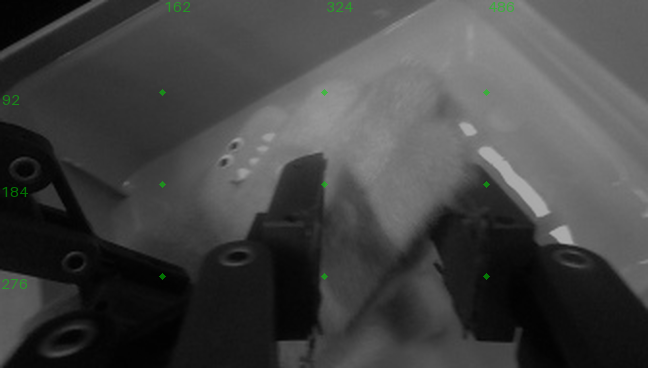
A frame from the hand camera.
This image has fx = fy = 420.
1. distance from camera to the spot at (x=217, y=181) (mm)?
It's about 135 mm away.
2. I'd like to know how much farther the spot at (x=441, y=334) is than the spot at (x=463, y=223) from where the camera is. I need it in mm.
My estimate is 84 mm.
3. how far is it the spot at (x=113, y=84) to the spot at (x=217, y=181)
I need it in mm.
89 mm
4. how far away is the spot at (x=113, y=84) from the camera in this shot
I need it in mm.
Around 186 mm.
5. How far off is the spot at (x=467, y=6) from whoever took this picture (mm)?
It's about 221 mm away.
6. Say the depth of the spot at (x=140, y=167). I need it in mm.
The spot at (x=140, y=167) sits about 228 mm away.
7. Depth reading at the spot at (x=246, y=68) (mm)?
It's 210 mm away.
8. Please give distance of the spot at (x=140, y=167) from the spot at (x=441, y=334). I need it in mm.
Close to 172 mm.
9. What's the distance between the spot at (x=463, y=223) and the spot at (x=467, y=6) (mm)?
Approximately 185 mm.
